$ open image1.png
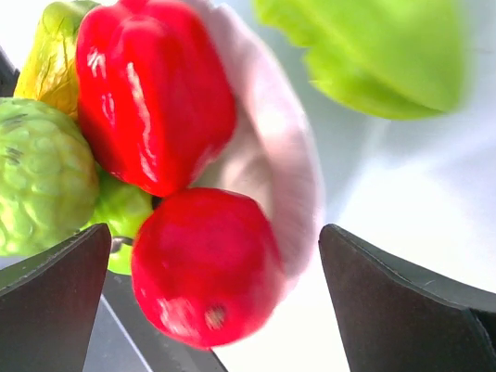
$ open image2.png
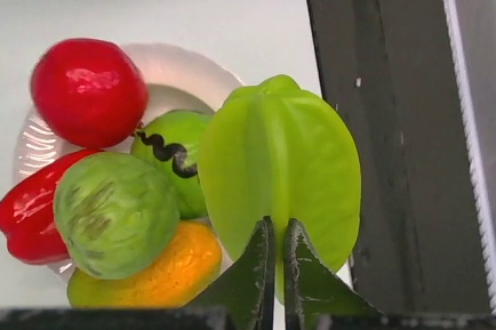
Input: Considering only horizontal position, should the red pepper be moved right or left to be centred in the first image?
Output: right
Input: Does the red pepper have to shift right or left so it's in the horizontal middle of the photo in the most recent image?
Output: right
